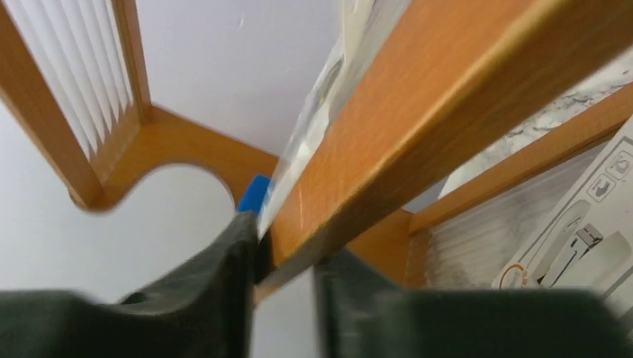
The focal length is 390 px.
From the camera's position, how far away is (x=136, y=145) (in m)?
0.319

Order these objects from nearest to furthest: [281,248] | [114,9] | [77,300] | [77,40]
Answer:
[77,300]
[281,248]
[77,40]
[114,9]

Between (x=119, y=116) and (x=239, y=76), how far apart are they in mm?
155

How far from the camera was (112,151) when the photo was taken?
29.9 centimetres

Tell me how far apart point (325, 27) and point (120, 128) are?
22.9cm

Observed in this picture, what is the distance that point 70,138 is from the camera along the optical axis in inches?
9.58

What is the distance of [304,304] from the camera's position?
49.2 centimetres

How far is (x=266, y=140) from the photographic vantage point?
43.6 cm

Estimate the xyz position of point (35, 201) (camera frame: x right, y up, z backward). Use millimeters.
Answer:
(-337, -28, -449)

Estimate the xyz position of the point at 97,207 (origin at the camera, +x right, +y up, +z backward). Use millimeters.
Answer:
(-172, -22, -298)

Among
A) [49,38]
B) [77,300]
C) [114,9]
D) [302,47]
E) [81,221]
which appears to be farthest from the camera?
[81,221]

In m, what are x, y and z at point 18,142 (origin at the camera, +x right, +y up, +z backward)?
(-0.345, 0.042, -0.430)

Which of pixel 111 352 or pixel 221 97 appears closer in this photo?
pixel 111 352

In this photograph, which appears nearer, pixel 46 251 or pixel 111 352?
pixel 111 352

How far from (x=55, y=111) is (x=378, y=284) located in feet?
0.737

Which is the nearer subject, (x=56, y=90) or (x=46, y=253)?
(x=56, y=90)

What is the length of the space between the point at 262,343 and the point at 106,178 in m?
0.309

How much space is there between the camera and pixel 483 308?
3.8 cm

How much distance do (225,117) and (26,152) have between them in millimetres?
239

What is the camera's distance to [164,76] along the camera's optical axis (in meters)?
0.416

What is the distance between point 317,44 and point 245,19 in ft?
0.262

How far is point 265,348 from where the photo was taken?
50.9 cm

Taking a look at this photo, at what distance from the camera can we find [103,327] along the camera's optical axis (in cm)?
4.9
